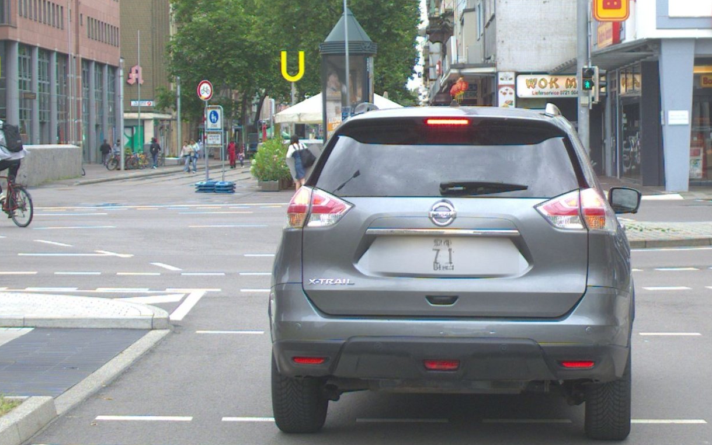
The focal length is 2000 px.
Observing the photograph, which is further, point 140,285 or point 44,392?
point 140,285

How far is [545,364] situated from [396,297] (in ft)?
2.48

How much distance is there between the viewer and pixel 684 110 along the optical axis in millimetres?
48788

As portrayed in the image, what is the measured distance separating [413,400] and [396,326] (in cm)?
50

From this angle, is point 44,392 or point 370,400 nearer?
point 370,400

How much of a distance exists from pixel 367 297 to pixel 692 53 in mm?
40603

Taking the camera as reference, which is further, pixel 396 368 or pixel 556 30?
pixel 556 30

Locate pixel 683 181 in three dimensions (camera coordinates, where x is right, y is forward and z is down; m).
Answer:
(8.06, 48.98, -1.00)

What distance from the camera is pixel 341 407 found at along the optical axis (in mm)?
10020

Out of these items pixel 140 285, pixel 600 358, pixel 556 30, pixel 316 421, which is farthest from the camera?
pixel 556 30

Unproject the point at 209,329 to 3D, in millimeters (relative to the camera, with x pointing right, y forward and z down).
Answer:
(-1167, 16009, 847)

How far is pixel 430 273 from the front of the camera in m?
9.16

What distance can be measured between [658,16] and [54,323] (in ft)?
117

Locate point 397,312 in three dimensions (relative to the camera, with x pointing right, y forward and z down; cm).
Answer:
(19, 916, 41)

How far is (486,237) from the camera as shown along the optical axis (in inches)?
358

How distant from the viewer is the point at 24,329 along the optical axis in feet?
51.6

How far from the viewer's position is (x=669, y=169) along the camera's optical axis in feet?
174

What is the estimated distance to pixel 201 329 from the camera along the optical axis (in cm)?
1599

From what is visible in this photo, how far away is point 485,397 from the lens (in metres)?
9.44

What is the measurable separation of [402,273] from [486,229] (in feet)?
1.43

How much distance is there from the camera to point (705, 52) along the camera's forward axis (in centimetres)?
4863

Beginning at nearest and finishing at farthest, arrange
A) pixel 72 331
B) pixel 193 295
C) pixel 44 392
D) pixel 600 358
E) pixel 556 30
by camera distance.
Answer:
pixel 600 358
pixel 44 392
pixel 72 331
pixel 193 295
pixel 556 30

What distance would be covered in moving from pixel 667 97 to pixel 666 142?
3.86 ft
